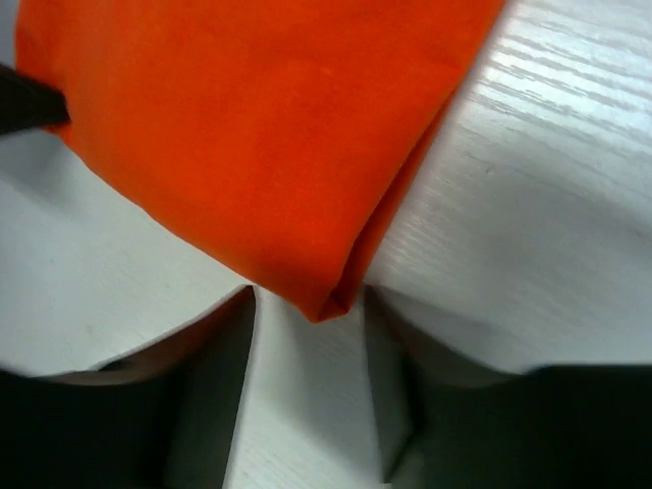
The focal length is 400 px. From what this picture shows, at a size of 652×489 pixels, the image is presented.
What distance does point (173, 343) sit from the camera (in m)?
0.089

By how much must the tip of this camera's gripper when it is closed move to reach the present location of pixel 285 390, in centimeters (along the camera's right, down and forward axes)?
(-1.2, 4.6, 2.9)

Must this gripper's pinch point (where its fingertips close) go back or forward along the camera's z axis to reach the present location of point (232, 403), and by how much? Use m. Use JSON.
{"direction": "back", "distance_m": 0.037}

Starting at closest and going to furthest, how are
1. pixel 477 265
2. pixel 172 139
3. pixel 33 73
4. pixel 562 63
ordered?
pixel 562 63 < pixel 477 265 < pixel 172 139 < pixel 33 73

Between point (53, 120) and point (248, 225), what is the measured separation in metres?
0.126

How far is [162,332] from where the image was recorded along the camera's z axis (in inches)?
8.12

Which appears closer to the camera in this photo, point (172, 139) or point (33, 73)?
point (172, 139)

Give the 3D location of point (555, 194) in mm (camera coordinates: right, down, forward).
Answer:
(67, -17, 116)

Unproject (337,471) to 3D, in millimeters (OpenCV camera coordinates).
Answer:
(5, 97, 175)

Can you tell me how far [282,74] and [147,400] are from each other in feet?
0.363

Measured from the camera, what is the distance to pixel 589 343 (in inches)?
4.75

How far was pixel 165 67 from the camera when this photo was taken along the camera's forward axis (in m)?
0.152

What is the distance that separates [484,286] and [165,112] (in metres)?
0.135

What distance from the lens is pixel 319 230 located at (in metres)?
0.137

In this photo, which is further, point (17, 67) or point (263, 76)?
point (17, 67)

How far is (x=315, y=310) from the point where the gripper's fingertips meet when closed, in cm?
0.6

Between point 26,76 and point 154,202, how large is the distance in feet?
0.296

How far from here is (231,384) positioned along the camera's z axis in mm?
110

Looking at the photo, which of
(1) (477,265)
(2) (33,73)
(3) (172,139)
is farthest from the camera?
(2) (33,73)

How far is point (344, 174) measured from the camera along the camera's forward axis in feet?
0.431

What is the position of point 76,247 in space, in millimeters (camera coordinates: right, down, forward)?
(-141, -2, 223)

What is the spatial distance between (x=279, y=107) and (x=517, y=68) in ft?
0.243

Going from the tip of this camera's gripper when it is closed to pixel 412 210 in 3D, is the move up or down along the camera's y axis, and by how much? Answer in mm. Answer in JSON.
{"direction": "up", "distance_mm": 30}

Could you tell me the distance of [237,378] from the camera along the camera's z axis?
0.386 ft

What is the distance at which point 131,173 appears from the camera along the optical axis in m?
0.168

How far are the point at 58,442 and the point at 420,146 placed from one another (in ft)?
0.382

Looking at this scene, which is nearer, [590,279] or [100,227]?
[590,279]
